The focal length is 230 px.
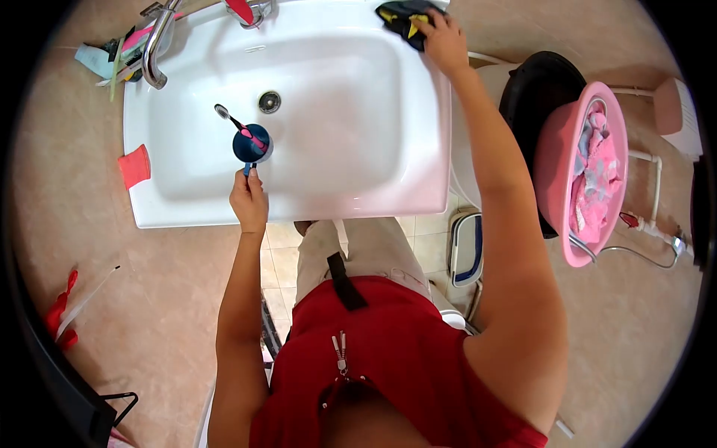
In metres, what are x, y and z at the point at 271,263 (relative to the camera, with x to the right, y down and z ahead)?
(-0.547, 0.320, 1.328)

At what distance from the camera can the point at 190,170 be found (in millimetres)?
441

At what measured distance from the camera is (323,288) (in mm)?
422

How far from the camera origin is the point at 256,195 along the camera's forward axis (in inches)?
15.20

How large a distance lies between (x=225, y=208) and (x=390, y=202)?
37.0 cm

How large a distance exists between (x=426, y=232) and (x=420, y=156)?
104.3cm

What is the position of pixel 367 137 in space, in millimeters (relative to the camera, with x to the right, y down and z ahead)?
(18, -168, 501)

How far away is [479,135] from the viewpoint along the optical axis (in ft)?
0.947

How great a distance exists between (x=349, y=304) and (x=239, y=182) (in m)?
0.288

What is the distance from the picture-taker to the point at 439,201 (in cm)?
46.6

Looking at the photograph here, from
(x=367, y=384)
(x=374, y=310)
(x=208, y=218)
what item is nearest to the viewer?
(x=367, y=384)

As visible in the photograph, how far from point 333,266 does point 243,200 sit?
22.3cm

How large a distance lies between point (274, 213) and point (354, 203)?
17.2 cm

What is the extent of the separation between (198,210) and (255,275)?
0.813 feet

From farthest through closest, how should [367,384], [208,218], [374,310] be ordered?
[208,218] → [374,310] → [367,384]

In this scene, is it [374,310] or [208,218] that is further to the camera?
[208,218]

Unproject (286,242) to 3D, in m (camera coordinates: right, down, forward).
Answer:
(-0.430, 0.181, 1.296)

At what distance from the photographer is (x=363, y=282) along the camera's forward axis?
0.389m

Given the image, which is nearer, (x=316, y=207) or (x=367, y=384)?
(x=367, y=384)

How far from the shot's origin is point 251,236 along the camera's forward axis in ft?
1.262

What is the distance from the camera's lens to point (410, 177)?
46.2 cm

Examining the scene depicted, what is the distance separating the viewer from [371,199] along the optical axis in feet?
1.568
